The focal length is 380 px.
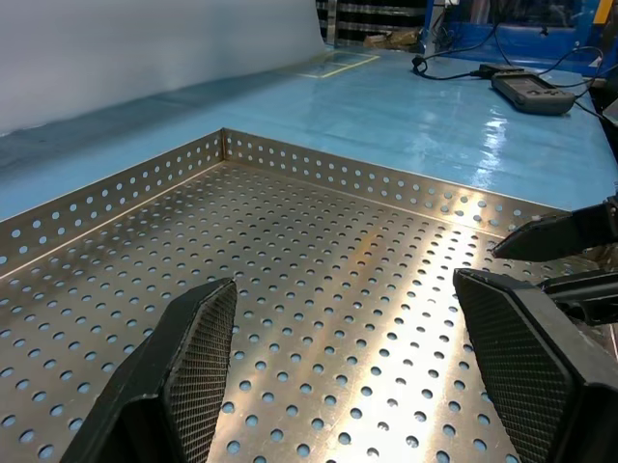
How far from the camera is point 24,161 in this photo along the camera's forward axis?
16.86 inches

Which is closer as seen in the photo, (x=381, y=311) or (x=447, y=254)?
(x=381, y=311)

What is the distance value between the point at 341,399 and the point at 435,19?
1.19m

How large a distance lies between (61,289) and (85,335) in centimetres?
5.1

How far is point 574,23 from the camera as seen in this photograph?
43.71 inches

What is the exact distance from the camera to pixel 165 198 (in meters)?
0.37

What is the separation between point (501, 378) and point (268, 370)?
0.15m

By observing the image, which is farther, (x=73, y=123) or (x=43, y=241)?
(x=73, y=123)

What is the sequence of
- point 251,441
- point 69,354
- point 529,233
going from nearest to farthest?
point 251,441, point 69,354, point 529,233

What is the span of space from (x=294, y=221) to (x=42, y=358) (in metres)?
0.21

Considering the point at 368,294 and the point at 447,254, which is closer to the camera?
the point at 368,294

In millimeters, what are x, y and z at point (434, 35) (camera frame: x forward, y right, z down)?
(1110, 362, -591)

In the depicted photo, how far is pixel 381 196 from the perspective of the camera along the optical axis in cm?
37.5

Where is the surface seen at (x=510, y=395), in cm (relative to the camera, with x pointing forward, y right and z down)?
(7.8, 4.1, 3.3)

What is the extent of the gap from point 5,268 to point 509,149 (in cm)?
58.0

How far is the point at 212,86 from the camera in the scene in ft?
2.44

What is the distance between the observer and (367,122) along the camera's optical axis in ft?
1.97

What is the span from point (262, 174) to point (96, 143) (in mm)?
236

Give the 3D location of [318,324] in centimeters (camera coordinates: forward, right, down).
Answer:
(24.5, 0.5, 5.7)

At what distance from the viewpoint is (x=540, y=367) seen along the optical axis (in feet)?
0.22

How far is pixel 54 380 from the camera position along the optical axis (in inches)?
7.89

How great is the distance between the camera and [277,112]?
62.4cm

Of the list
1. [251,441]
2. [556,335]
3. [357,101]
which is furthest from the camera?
[357,101]
